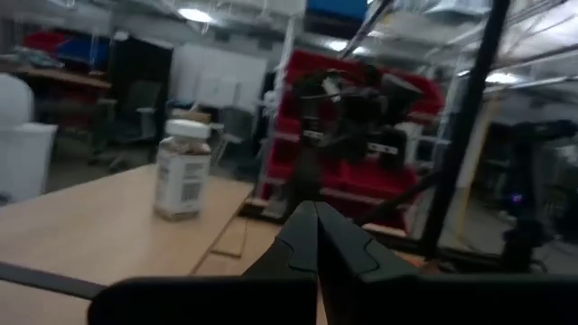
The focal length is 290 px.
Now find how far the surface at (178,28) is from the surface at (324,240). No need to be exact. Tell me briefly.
Straight line: 554 centimetres.
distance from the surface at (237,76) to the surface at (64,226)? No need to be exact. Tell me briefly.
The distance is about 481 centimetres.
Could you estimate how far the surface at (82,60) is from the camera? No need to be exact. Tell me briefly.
411 centimetres, roughly.
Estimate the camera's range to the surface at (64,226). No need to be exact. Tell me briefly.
It's roughly 25 centimetres from the lens.
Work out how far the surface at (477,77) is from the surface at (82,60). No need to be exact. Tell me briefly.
Looks like 499 centimetres.
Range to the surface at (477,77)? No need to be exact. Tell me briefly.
Roughly 69 centimetres.
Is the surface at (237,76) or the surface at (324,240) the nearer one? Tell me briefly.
The surface at (324,240) is nearer the lens.
